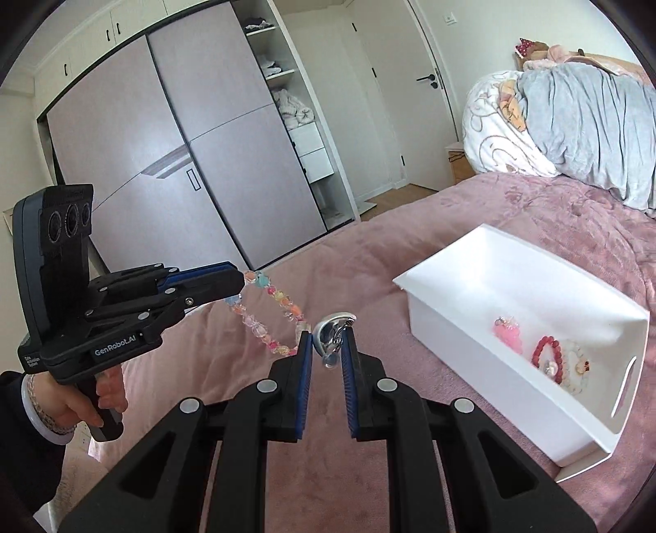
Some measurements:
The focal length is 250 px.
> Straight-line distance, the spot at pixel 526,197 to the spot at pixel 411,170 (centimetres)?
197.5 centimetres
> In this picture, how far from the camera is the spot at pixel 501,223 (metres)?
0.433 metres
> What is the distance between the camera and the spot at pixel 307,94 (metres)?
1.321 metres
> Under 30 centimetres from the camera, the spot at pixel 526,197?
Nope
